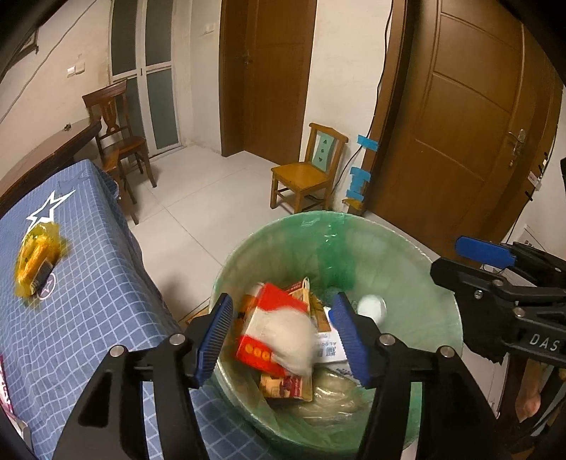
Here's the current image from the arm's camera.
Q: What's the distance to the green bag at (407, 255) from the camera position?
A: Around 22.3 cm
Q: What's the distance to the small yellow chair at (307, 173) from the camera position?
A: Around 115.9 cm
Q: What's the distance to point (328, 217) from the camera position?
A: Around 23.3 cm
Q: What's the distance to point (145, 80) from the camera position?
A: Around 128.7 cm
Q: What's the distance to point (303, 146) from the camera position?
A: Around 124.0 cm
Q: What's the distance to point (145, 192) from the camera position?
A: Around 142.5 cm
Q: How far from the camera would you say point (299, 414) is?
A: Around 18.0 cm
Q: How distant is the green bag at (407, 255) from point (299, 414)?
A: Around 21.8 cm
